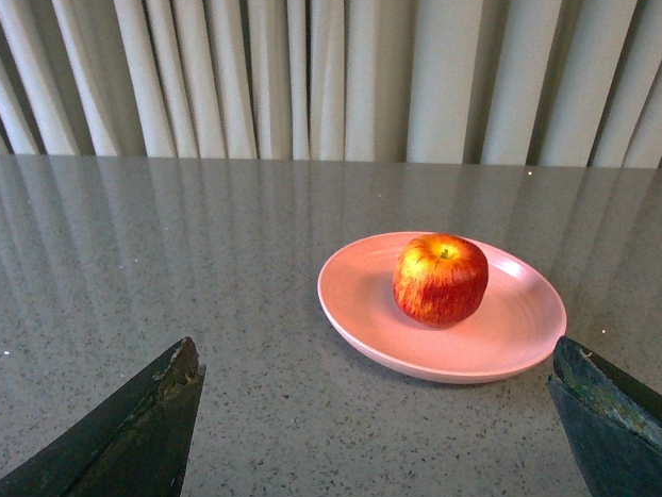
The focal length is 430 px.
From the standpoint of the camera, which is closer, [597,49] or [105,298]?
[105,298]

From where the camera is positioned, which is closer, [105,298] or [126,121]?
[105,298]

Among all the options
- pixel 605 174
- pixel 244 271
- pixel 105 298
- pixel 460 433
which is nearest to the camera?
pixel 460 433

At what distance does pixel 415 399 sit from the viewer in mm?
277

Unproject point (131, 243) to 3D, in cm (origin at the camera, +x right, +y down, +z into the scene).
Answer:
(-21.9, -0.6, 46.4)

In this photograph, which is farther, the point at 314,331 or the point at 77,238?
the point at 77,238

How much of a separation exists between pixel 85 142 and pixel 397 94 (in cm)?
55.0

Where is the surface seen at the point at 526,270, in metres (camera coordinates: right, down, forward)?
(0.174, 0.020, 0.377)

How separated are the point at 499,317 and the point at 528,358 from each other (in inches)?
2.35

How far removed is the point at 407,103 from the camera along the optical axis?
28.35 inches

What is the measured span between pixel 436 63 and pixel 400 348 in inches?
19.95

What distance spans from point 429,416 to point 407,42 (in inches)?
23.27

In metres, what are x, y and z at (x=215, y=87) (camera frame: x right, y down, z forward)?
(-0.185, -0.257, 0.681)

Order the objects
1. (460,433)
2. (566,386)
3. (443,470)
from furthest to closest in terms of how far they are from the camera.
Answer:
(460,433)
(443,470)
(566,386)

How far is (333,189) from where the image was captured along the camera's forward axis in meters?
0.621

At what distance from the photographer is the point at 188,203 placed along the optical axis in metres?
0.566

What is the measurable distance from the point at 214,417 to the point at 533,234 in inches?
16.39

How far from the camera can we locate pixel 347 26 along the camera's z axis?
630mm

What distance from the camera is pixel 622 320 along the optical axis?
1.178 feet

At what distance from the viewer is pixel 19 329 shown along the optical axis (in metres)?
0.333

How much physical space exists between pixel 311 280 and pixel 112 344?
17.4cm

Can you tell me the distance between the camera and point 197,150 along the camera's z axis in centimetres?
73.6

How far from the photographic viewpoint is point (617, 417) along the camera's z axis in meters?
0.078
